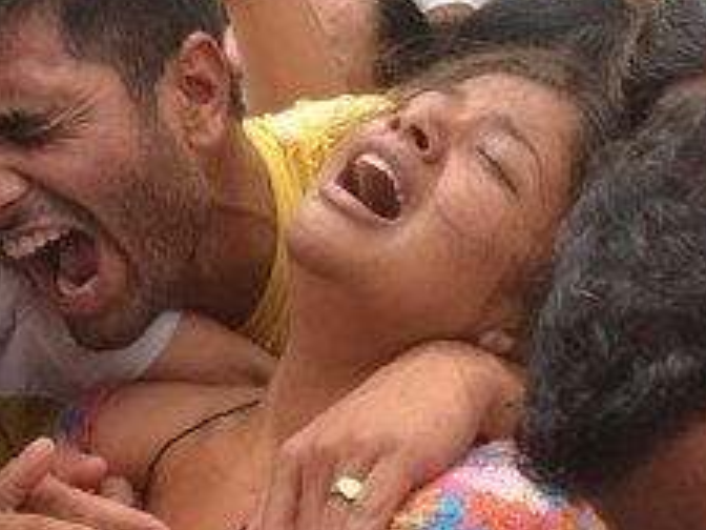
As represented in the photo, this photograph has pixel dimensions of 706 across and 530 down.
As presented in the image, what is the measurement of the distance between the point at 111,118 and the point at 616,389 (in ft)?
4.07

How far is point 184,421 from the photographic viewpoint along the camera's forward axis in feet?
10.4

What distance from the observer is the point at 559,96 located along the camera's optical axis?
302 cm

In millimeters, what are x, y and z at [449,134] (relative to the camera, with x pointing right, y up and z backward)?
(105, 143, -3004)

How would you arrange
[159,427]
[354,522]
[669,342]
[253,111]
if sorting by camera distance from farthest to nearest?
[253,111] > [159,427] > [354,522] > [669,342]

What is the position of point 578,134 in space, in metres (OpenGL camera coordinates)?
(0.25, 0.14, -3.00)

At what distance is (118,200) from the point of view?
325 cm

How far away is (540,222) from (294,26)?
1.78 m

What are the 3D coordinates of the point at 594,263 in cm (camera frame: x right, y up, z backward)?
(20, 0, -224)

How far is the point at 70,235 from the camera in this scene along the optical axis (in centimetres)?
326

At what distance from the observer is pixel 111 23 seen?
335 cm

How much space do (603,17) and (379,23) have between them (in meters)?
1.26

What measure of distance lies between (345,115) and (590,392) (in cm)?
167

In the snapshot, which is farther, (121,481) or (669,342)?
(121,481)

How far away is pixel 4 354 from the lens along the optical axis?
3.38 m

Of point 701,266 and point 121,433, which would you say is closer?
point 701,266

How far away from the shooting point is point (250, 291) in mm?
3502

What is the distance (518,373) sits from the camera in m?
2.91

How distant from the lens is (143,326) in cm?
330

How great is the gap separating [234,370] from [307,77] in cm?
133

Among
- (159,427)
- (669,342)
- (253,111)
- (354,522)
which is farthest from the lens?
(253,111)

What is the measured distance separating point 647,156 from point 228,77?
1281mm

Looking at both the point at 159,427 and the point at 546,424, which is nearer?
the point at 546,424
